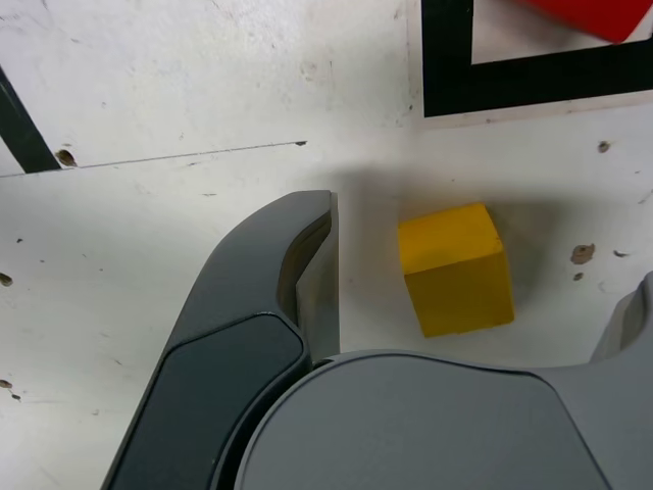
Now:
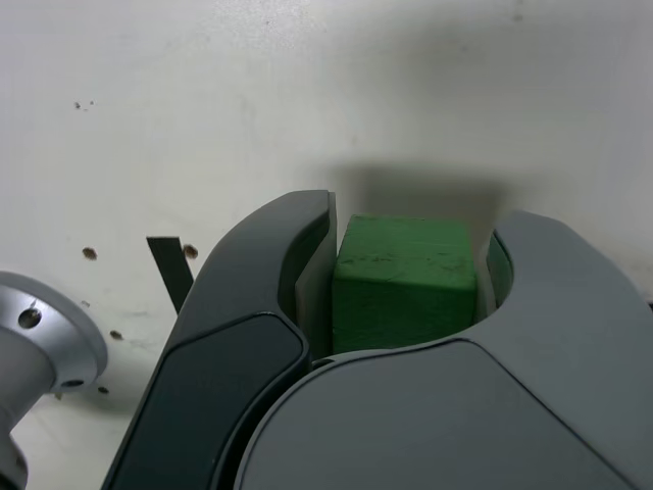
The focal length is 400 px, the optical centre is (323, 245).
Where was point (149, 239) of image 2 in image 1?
out of view
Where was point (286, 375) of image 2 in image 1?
on the gripper
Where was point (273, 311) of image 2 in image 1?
on the gripper
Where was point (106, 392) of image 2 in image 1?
out of view
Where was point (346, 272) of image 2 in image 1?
moved
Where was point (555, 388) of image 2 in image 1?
on the gripper
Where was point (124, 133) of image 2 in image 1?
out of view
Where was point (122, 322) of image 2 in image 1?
out of view
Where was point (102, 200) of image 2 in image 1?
out of view
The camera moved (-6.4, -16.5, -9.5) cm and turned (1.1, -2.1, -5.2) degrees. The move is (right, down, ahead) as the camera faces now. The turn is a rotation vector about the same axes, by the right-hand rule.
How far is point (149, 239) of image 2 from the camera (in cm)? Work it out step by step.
Match in image 1: out of view, so can't triangulate
Estimated depth ~ 21.3 cm
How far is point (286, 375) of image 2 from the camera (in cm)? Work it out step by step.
Match in image 1: it moves with the camera, so can't triangulate
Estimated depth ~ 6.6 cm
